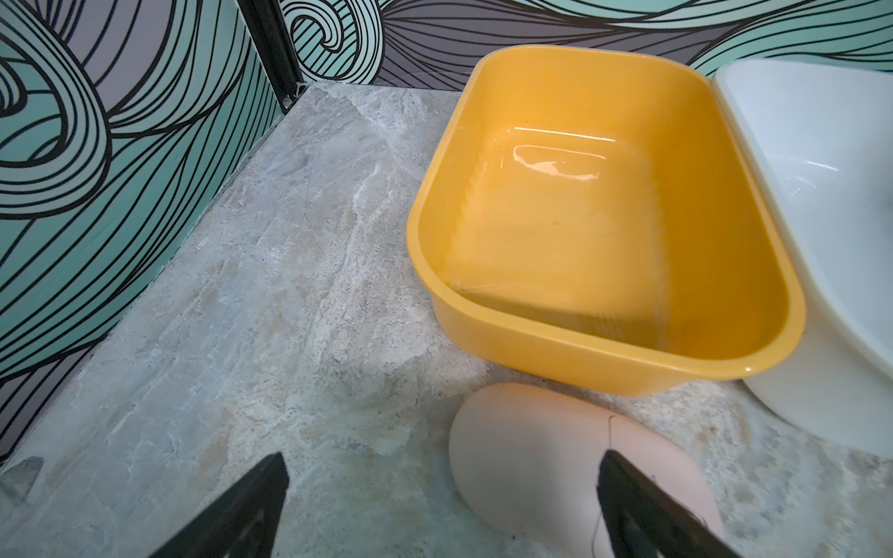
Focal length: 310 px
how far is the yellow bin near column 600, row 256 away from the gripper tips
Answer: Around 0.171 meters
